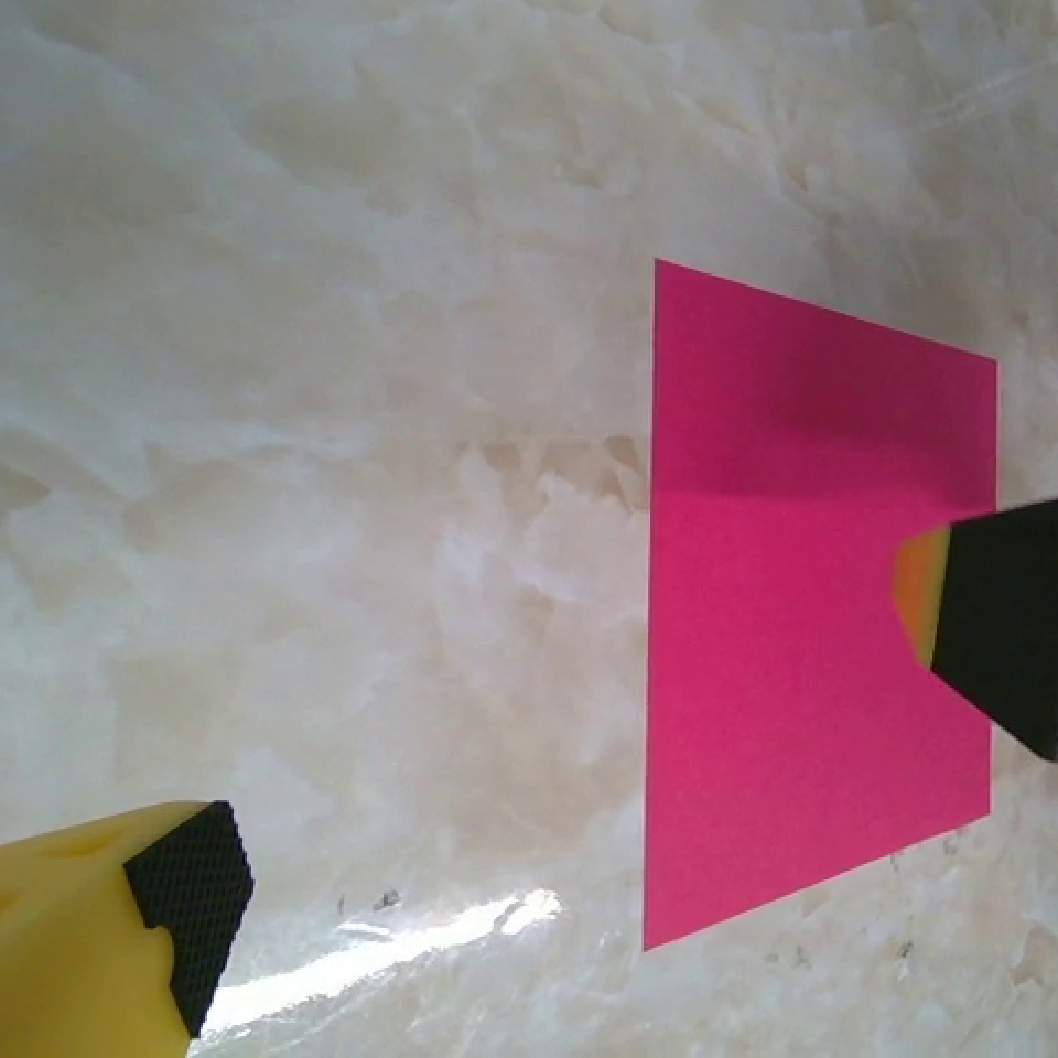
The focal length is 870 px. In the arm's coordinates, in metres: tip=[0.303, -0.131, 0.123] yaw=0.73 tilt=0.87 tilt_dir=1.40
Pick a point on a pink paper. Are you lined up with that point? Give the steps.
Pink paper: pixel (823, 435)
Where the gripper would land, going straight down: (293, 717)
Offset right in the picture ≈ 0.167 m
Offset up in the picture ≈ 0.075 m
Picture right, in the arm's axes = (cos(yaw), sin(yaw)) = (cos(0.73), sin(0.73)) = (0.745, 0.667)
Picture up, in the arm's axes = (-sin(yaw), cos(yaw)) = (-0.667, 0.745)
Move = offset right × picture right + offset up × picture up = 0.167 × (0.745, 0.667) + 0.075 × (-0.667, 0.745) = (0.074, 0.167) m
Target = tip + move = (0.303, -0.131) + (0.074, 0.167) = (0.377, 0.036) m
Length of the move = √(0.074² + 0.167²) = 0.183 m
Lined up (within 0.02 m)? 0.183 ≥ 0.02, so no
